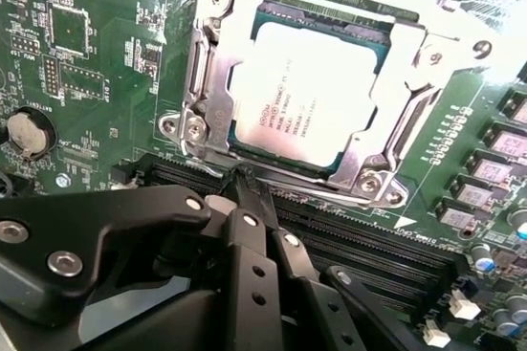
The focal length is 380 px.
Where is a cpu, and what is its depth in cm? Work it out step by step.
Pixel: (306, 91)
Edge pixels: (233, 76), (372, 114)
Apparent size = sqrt((372 - 233)**2 + (114 - 76)**2) = 144 px
Physical size ~ 4.9 cm
Distance from the camera = focal length * physical size / apparent size = 380 * 4.9 / 144 = 12.9 cm
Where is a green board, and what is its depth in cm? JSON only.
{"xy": [98, 76], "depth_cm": 15.5}
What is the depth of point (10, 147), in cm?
19.1
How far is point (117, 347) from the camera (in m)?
0.067
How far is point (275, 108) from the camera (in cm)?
13.4
